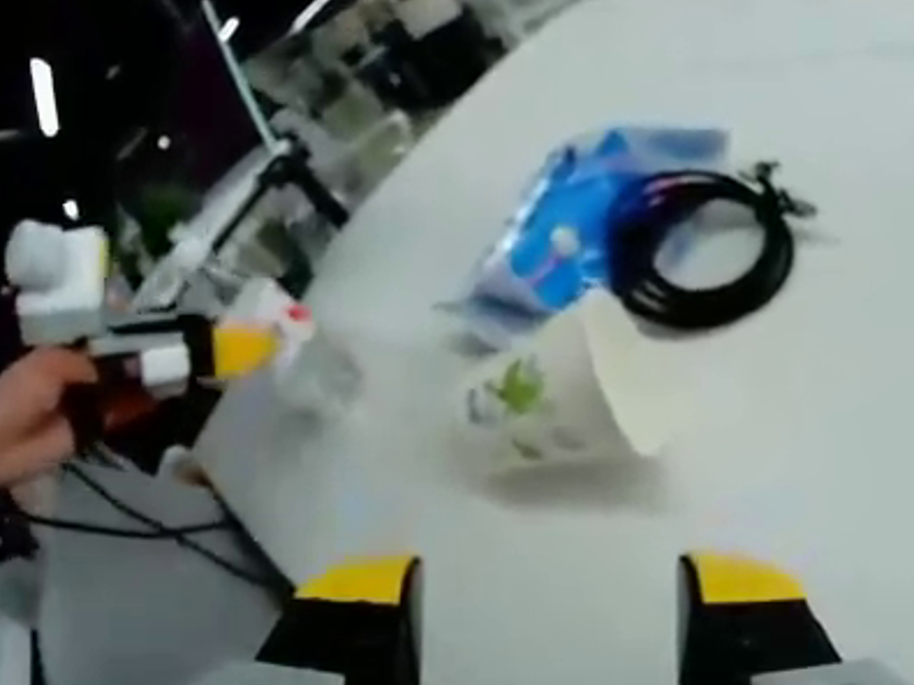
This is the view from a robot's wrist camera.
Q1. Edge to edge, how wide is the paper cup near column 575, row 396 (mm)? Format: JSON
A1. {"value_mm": 58}

